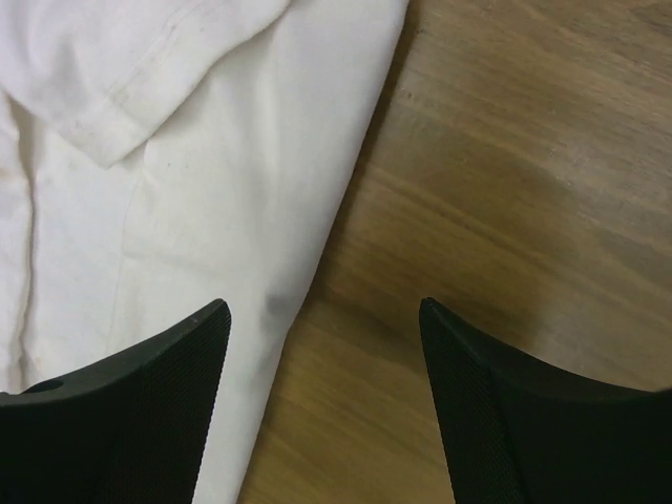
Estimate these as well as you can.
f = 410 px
Operator: Estimate depth: the white cloth at (210, 189). In centimetres, please.
Robot: 17.3
Operator: Which has more distance from the camera: the surface at (75, 200) or the surface at (181, 481)?
Robot: surface at (75, 200)
Operator: What's the camera's distance to the surface at (194, 212)? In centimetres, please.
Robot: 17.9
Operator: How far is the surface at (69, 45) from me, looking through this camera? In centimetres, please.
Robot: 15.7
Operator: I'd like the distance from the camera to the surface at (193, 419). In centimetres, please.
Robot: 11.5
Operator: How far are the white cloth at (210, 189) and the surface at (194, 212) from each other? In centimetres, please.
Robot: 1.4
Operator: What distance is the surface at (632, 384) from the camera at? In centimetres, please.
Robot: 13.9
Operator: Depth estimate for the surface at (83, 285), please. In centimetres, please.
Robot: 22.0
